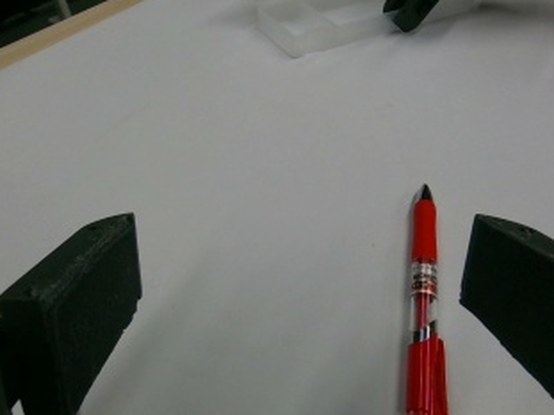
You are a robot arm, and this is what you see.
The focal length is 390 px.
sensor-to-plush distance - not in the image
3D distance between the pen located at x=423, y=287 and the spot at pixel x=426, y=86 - 18.9 centimeters
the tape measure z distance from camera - can't see any tape measure
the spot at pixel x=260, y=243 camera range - 20.2 centimeters
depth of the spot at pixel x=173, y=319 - 17.4 centimeters
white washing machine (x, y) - not in view
